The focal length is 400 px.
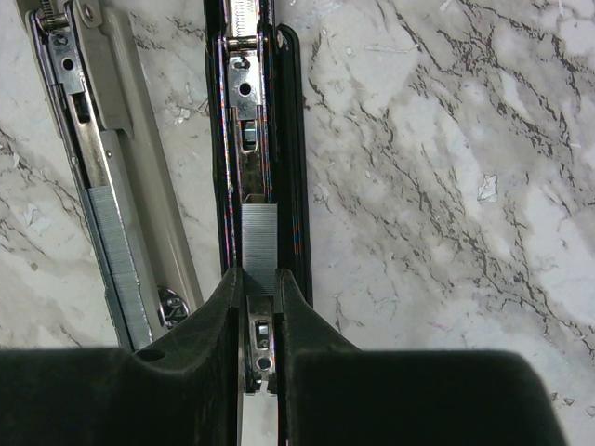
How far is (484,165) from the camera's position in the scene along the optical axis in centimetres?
16.7

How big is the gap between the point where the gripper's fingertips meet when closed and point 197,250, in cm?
5.2

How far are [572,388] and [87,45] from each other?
252 mm

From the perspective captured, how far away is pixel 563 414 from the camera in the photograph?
0.195m

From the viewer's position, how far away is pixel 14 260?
0.197 m

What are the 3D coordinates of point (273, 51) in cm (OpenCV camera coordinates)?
(-0.9, -6.2, 14.5)

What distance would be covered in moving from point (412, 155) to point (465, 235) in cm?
4.2

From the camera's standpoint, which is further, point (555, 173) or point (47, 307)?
point (47, 307)

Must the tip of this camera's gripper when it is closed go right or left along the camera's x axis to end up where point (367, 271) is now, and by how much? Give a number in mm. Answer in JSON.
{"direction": "right", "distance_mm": 44}

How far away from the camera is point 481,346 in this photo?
18.9 cm

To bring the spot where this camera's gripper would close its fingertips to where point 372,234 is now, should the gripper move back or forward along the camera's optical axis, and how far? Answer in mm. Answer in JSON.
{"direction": "forward", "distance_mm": 30}

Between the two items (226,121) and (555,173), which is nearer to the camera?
(226,121)

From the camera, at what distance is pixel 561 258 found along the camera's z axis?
0.175 meters

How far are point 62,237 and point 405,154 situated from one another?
6.49 inches

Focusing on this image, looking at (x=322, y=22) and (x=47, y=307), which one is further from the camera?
(x=47, y=307)

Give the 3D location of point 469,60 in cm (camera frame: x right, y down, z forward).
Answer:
(6.6, -6.2, 15.7)

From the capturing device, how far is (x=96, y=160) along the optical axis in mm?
151

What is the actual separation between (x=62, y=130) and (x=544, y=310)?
21.5 cm

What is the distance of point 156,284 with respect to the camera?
0.180 m

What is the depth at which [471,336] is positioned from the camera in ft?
0.617

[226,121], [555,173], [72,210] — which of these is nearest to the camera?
[226,121]

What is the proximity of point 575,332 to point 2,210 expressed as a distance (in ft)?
0.901

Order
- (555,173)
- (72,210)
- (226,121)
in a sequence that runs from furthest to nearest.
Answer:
(72,210)
(555,173)
(226,121)

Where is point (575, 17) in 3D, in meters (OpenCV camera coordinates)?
(0.101, -0.075, 0.150)

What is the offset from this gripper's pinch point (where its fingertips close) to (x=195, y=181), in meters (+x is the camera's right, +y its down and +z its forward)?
(-0.033, -0.038, 0.029)

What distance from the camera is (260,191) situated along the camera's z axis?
147 millimetres

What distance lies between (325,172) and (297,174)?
0.048ft
